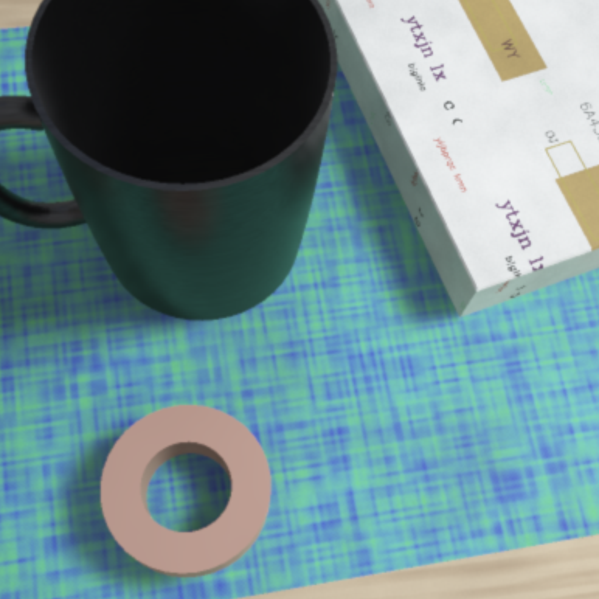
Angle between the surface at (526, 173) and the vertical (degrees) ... 90
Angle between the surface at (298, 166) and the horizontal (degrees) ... 89
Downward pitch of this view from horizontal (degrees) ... 67
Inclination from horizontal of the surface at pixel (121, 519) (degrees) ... 0
